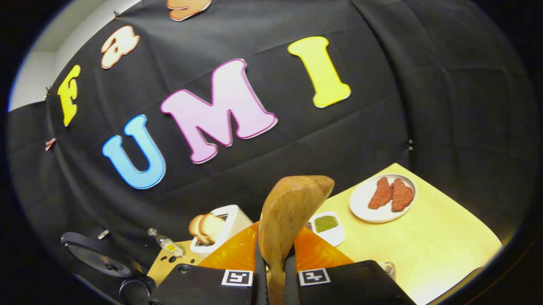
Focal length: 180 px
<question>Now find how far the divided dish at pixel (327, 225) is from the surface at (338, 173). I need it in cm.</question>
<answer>It's about 31.9 cm.</answer>
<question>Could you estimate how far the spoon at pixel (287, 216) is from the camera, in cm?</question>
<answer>About 8.7 cm from the camera.</answer>
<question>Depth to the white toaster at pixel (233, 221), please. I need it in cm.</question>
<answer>46.1 cm.</answer>
